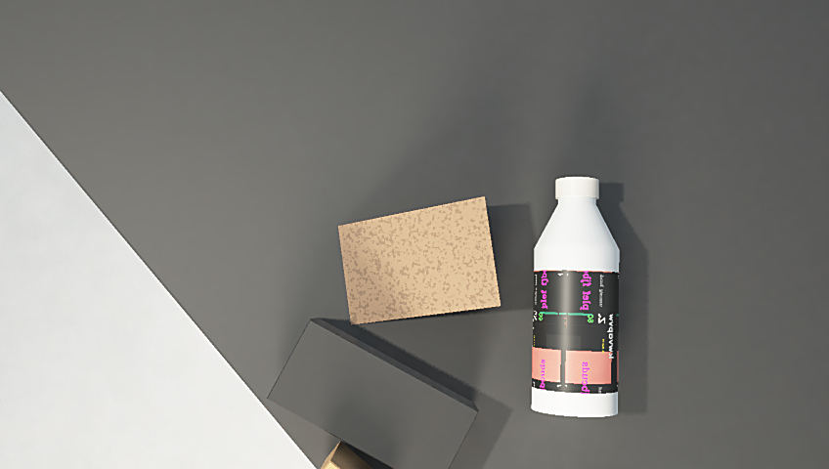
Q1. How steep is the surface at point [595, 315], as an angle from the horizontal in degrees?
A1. 16

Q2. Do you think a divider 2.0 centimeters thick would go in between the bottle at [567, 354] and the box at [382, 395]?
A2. yep

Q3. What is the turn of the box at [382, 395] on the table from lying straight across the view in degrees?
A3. 28

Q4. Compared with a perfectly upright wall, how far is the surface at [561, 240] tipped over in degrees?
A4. 48

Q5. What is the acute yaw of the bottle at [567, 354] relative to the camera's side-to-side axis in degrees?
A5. 88

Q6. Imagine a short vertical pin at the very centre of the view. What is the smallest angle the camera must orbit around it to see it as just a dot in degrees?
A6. 5

